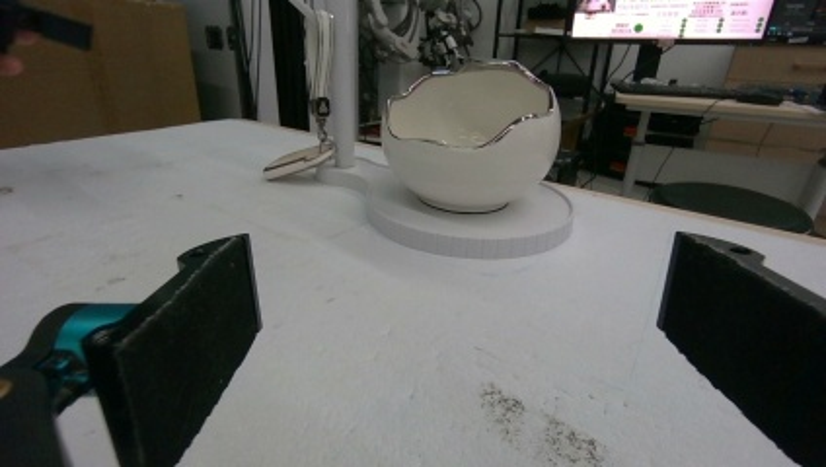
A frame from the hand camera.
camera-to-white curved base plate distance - 0.291m
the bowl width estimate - 0.121m
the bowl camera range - 0.364m
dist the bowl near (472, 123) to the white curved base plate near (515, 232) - 0.120m
